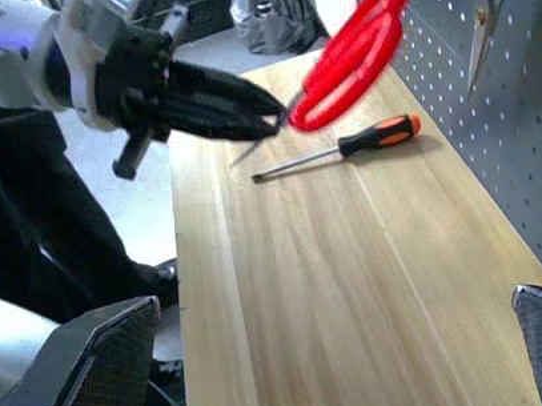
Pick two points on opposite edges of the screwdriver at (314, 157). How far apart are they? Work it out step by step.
Physical span ≈ 18.1 cm
Edge pixels: (252, 178), (420, 122)
Span in pixels = √((420 - 252)² + (178 - 122)²) = 177 px
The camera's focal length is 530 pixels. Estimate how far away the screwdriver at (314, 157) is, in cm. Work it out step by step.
Distance = focal length × physical span / span in pixels = 530 × 18.1 / 177 = 54.2 cm
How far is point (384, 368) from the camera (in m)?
0.371
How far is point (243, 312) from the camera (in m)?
0.433
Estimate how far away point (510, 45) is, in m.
0.366
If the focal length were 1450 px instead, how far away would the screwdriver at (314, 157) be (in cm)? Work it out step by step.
Distance = focal length × physical span / span in pixels = 1450 × 18.1 / 177 = 148.3 cm
